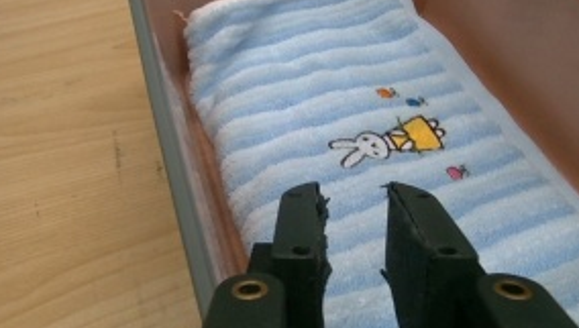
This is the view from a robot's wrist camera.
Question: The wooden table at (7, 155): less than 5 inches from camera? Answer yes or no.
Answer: no

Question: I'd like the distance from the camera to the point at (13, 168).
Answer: Approximately 24.7 centimetres.

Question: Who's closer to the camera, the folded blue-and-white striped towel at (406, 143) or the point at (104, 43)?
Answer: The folded blue-and-white striped towel at (406, 143), it seems.

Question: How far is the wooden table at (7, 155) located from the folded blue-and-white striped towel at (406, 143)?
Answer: 21.8 centimetres or so.

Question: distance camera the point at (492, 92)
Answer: The camera is 26.3 centimetres from the point at (492, 92).

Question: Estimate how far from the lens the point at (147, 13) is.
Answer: Depth: 17.9 centimetres.

